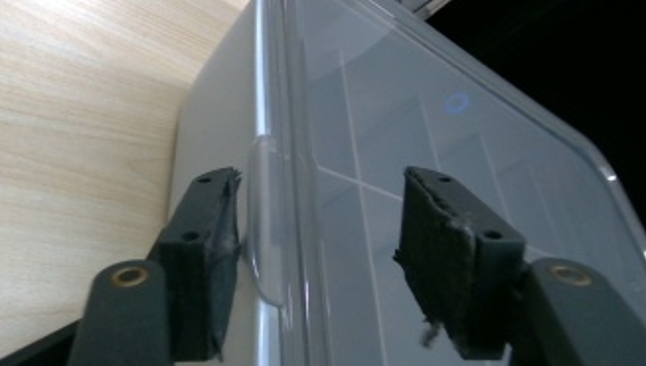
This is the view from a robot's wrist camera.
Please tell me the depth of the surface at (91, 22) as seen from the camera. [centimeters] 18.3
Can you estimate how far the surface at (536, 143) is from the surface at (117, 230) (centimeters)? 25.9
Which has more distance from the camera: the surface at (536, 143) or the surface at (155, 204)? surface at (536, 143)
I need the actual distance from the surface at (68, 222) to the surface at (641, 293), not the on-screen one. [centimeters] 32.9
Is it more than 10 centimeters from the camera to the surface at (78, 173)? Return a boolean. true
